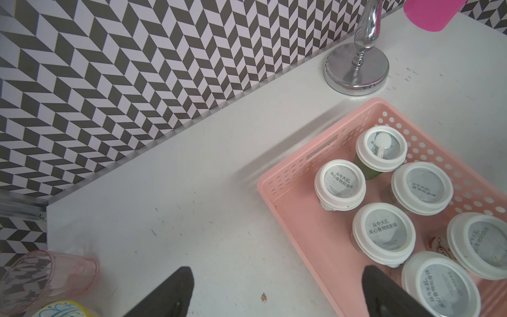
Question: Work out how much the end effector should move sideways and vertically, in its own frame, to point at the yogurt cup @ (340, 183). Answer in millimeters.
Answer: In gripper coordinates, pointing the fingers straight at the yogurt cup @ (340, 183) calls for a shift of 112 mm to the right and 51 mm down.

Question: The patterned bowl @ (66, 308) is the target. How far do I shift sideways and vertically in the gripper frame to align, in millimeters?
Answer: The gripper should go 267 mm to the left and 173 mm down.

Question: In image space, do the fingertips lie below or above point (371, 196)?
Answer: The fingertips appear below point (371, 196) in the picture.

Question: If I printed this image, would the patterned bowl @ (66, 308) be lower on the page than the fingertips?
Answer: Yes.

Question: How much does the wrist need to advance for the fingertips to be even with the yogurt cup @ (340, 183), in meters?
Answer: Roughly 0.165 m ahead of the tips.

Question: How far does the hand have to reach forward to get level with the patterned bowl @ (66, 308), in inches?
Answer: 2.7 in forward.

